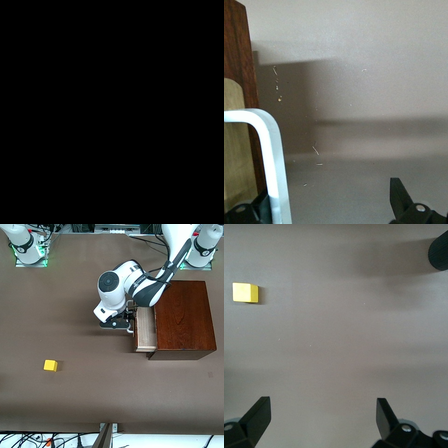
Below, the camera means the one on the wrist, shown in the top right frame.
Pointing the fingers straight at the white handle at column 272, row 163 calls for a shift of 4 centimetres left and 4 centimetres up.
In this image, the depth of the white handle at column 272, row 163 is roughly 11 centimetres.
